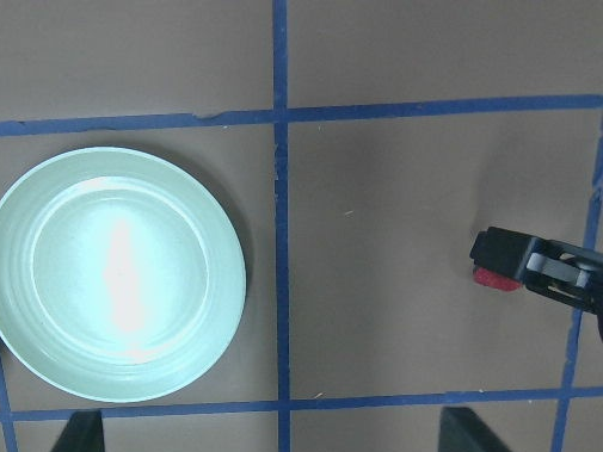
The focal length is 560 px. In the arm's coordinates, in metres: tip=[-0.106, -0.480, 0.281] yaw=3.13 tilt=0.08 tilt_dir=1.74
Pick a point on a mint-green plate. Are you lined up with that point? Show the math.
Mint-green plate: at (114, 265)
Where the gripper would land: (247, 232)
Offset right in the picture ≈ -0.103 m
Offset up in the picture ≈ -0.022 m
Picture right, in the arm's axes = (cos(yaw), sin(yaw)) = (cos(3.13), sin(3.13)) = (-1.000, 0.012)
Picture up, in the arm's axes = (-sin(yaw), cos(yaw)) = (-0.012, -1.000)
Move = offset right * picture right + offset up * picture up = -0.103 * (-1.000, 0.012) + (-0.022) * (-0.012, -1.000) = (0.103, 0.021) m
New position = tip + move = (-0.106, -0.480) + (0.103, 0.021) = (-0.003, -0.459) m
Distance to move = sqrt(0.103^2 + 0.021^2) = 0.105 m
Lined up (within 0.02 m)? 0.105 >= 0.02, so no
